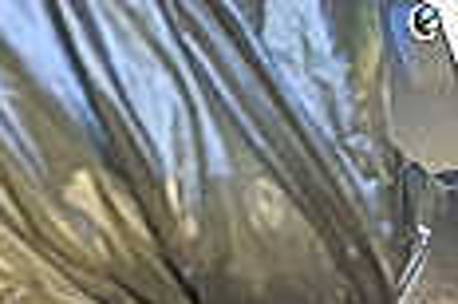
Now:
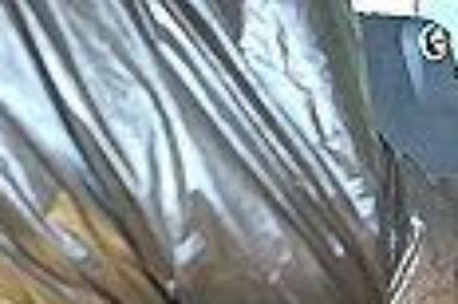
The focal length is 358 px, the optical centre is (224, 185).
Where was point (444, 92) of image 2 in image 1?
[438, 74]
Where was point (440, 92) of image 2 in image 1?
[433, 72]
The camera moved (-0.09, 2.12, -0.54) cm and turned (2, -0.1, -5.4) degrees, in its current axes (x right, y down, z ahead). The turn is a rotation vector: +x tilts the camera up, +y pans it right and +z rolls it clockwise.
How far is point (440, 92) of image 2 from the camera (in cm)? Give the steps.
Match in image 1: (433, 72)
Lens distortion: small
Corrected for the turn = (433, 72) rotated by (-2, 0.1, 5.4) degrees = (441, 105)
Disparity in y = 105 - 92 = 13 px
Pixels from centre = 105 - 185 = -80 px
Depth = (focal length * move down - pixels from centre * move ahead) / disparity = (358 * 2.12 - (-80) * (-0.54)) / 13 = (758.96 - 43.2) / 13 = 715.76 / 13 = 55.1 cm
